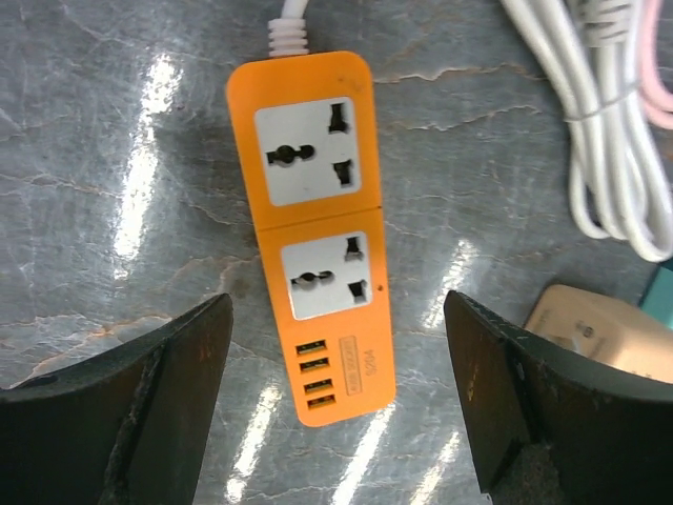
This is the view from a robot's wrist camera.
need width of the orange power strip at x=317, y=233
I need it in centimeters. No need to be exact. 5 cm
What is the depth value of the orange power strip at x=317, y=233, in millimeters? 156 mm
